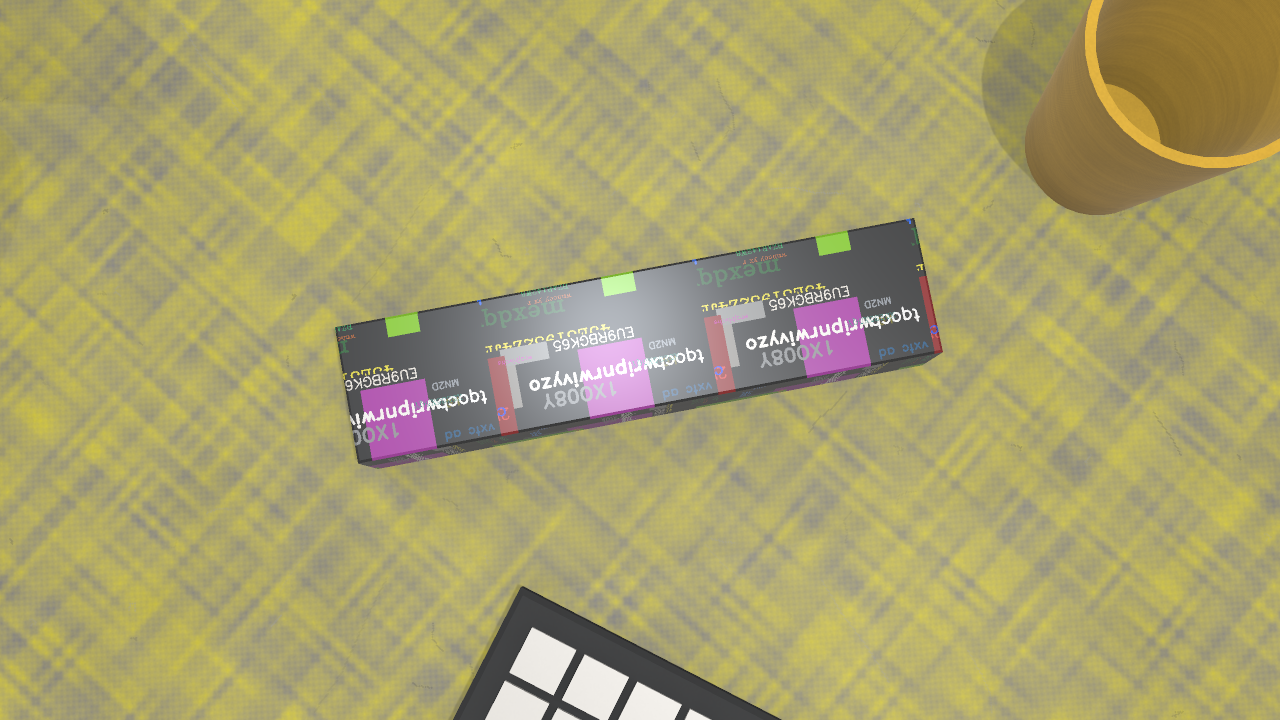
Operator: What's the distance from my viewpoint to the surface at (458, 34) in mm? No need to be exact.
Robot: approx. 549 millimetres
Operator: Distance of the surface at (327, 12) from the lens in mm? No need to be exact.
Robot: approx. 550 millimetres
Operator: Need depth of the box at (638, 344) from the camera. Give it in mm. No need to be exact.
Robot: approx. 498 millimetres
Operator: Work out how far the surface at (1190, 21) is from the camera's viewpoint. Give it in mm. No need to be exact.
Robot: approx. 486 millimetres
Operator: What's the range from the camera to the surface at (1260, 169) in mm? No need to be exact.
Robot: approx. 543 millimetres
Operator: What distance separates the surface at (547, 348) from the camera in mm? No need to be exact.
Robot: approx. 497 millimetres
